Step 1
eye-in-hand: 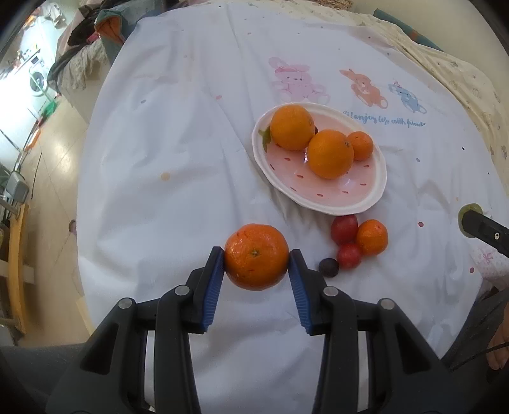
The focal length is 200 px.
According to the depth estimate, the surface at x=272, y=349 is 5.8 in from the camera.
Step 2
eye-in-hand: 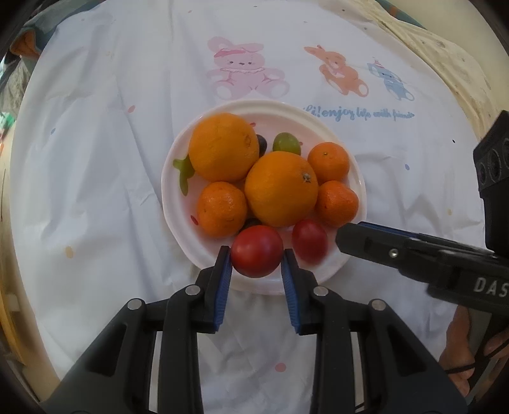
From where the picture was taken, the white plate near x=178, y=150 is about 6.4 in away.
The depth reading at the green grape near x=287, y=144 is 7.3 in.
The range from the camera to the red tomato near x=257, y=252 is 4.1 in.
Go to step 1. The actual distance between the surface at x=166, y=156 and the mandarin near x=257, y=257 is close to 6.9 in.
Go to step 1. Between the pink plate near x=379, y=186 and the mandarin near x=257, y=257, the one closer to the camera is the mandarin.
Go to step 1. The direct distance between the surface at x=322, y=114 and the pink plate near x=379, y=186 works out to 5.9 in.
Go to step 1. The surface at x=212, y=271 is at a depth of 3.6 in.
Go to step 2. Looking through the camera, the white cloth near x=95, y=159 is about 5.7 in away.
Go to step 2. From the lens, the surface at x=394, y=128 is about 9.6 in away.
